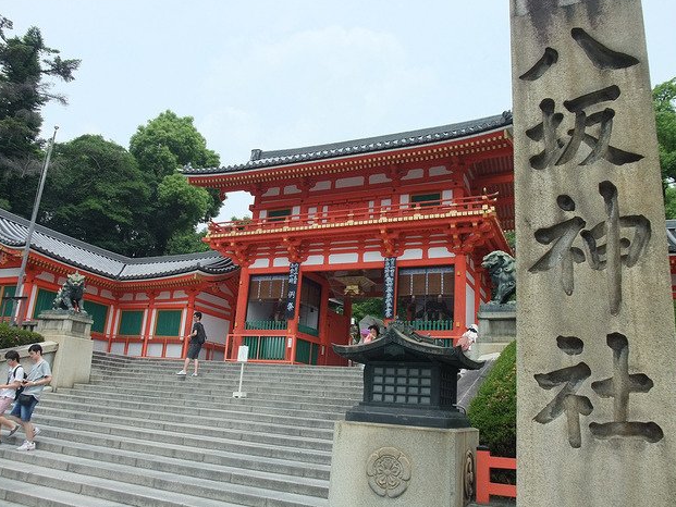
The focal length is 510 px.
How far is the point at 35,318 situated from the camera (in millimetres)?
18520

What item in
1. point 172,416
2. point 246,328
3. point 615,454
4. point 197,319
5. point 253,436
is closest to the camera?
point 615,454

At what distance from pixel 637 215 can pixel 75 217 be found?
3351 cm

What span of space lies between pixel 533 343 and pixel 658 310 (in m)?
0.77

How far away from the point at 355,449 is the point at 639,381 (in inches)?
92.8

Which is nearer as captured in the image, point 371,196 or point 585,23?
point 585,23

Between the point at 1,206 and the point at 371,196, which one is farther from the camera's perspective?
the point at 1,206

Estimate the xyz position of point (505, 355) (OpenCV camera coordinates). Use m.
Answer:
(2.16, 1.31, 6.62)

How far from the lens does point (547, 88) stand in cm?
390

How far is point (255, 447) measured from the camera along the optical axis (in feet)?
24.7

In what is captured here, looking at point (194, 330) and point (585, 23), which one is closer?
point (585, 23)

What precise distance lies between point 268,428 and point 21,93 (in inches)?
1247

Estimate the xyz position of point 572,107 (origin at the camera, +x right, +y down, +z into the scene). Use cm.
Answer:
(172, -108, 378)

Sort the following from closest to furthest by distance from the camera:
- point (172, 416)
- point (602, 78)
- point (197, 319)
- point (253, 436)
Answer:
point (602, 78) → point (253, 436) → point (172, 416) → point (197, 319)

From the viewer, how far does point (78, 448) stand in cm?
762

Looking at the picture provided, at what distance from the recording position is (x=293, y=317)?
57.2 ft

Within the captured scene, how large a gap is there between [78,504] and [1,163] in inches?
1141

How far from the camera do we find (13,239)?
18313 millimetres

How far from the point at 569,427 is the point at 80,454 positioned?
7093 millimetres

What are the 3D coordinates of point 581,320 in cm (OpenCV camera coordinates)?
(161, 44, 339)

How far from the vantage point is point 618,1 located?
377 cm

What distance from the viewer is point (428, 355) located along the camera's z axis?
15.4 feet

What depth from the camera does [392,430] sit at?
444cm
